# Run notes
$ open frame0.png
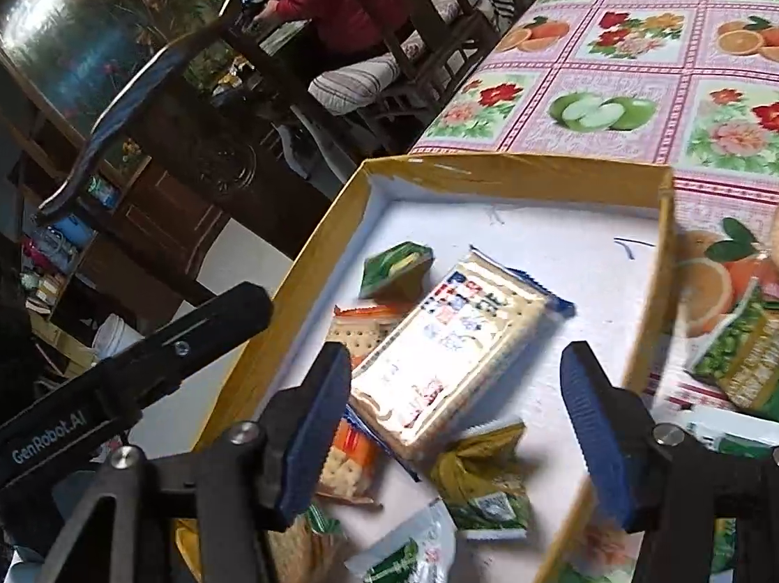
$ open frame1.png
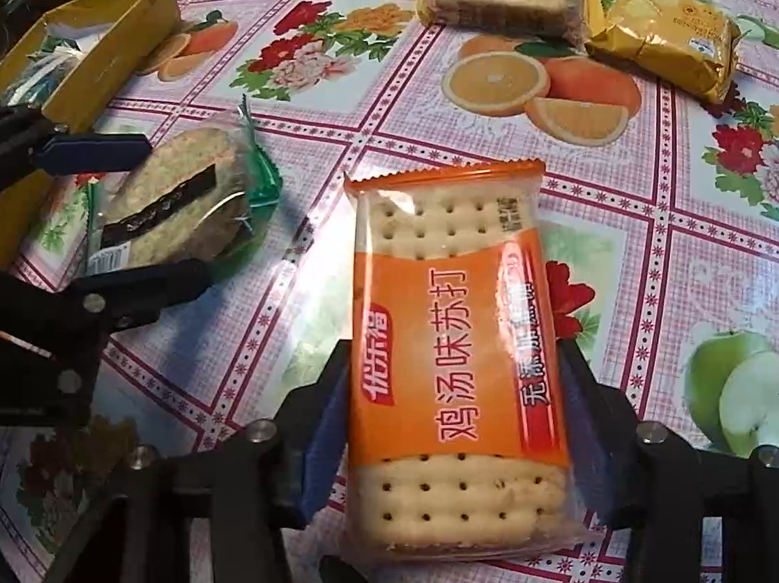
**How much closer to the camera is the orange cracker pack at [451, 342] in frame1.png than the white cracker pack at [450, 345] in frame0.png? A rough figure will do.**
10 centimeters

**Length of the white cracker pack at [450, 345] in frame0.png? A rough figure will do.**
Approximately 10 centimeters

